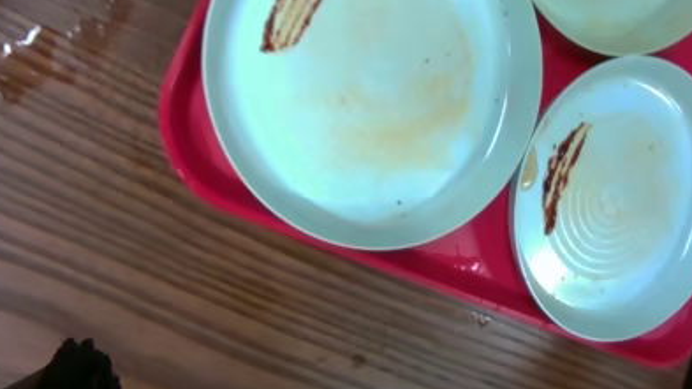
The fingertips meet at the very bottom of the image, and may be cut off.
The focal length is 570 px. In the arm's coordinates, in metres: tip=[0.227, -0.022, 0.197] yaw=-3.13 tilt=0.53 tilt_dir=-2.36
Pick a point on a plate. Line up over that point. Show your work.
Plate: at (622, 183)
Going straight down, the gripper lands at: (239, 209)
Error right in the picture ~ 0.252 m
Error up in the picture ~ 0.003 m
Picture right, in the arm's axes = (cos(yaw), sin(yaw)) = (cos(-3.13), sin(-3.13)) = (-1.000, -0.012)
Picture up, in the arm's axes = (-sin(yaw), cos(yaw)) = (0.012, -1.000)
Move = error right * picture right + error up * picture up = 0.252 * (-1.000, -0.012) + 0.003 * (0.012, -1.000) = (-0.252, -0.006) m
Target = tip + move = (0.227, -0.022) + (-0.252, -0.006) = (-0.025, -0.028) m
Distance to move = sqrt((-0.252)**2 + (-0.006)**2) = 0.252 m
Lined up to begin with (within 0.02 m)? 0.252 >= 0.02, so no
